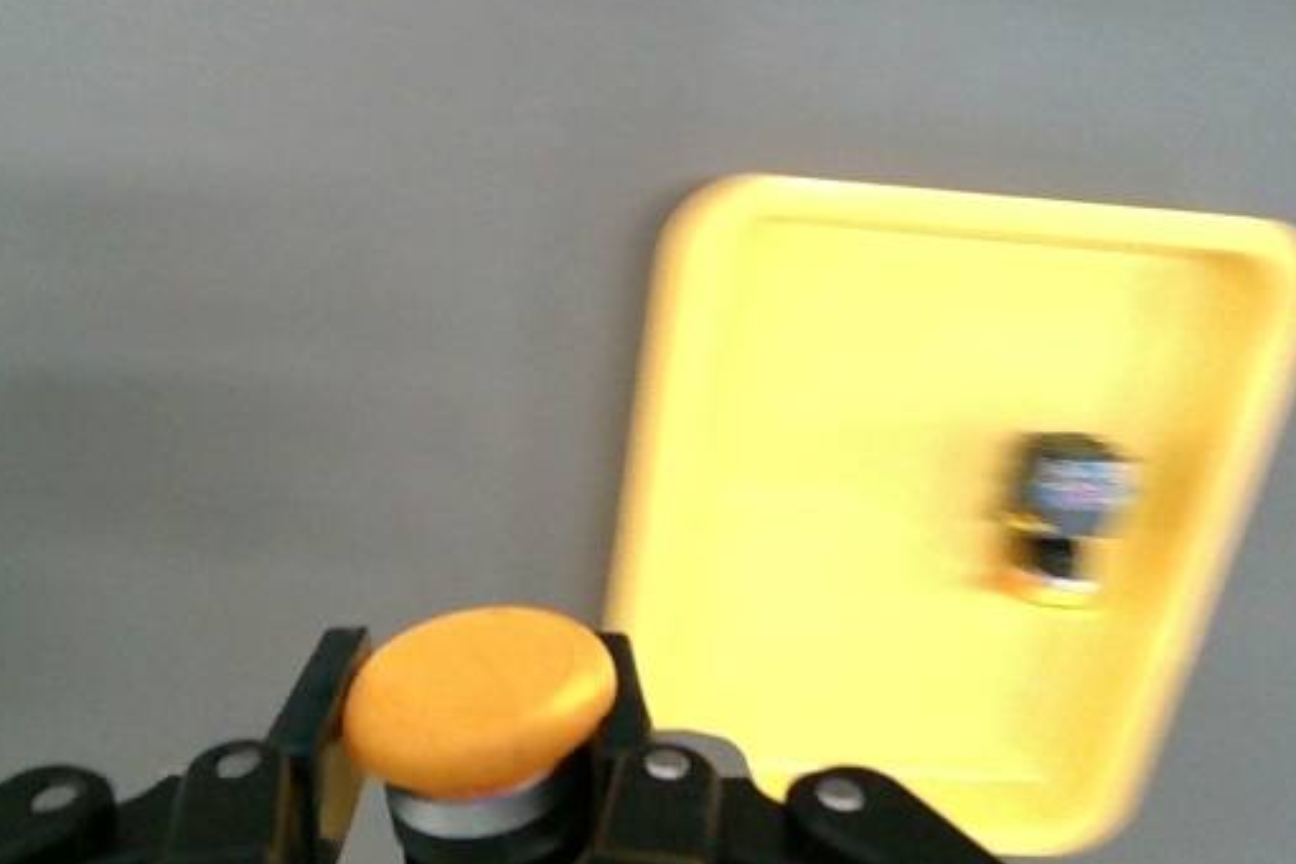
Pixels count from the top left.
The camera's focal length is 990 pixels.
The yellow button measures 3.6 cm across.
The yellow tray appears at a camera distance of 42.8 cm.
From the lens, the yellow button is about 12.7 cm away.
